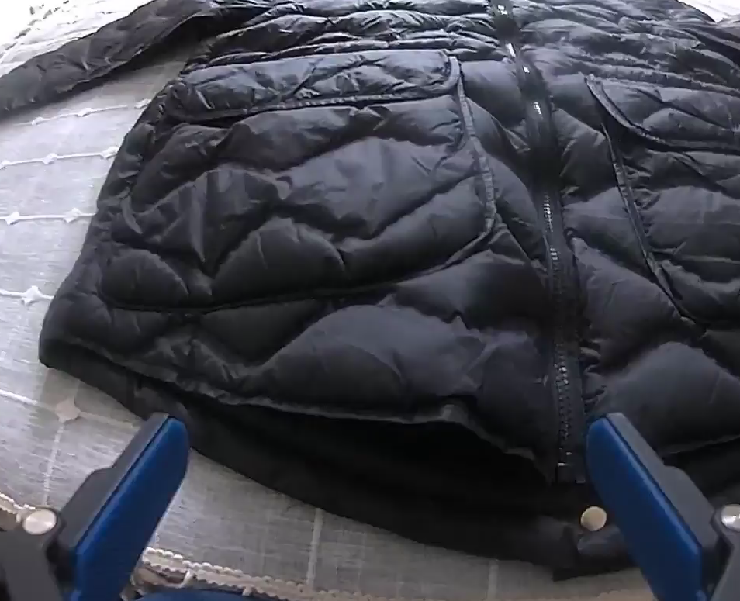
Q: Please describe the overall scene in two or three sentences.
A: A black quilted jacket with a front zip and large flap pockets lies spread out on a pale, patterned cloth. Two blue-tipped gripper fingers extend into view from the lower corners, near the hem of the garment.
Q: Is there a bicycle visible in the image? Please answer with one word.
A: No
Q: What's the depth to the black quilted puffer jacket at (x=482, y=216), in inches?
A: 8.3 inches
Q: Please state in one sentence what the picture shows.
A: The picture shows a black padded jacket laid on a light-coloured cloth, with the blue fingers of a gripper in the foreground.
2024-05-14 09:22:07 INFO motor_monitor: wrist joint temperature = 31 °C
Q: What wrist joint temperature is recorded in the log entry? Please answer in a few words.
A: 31 °C
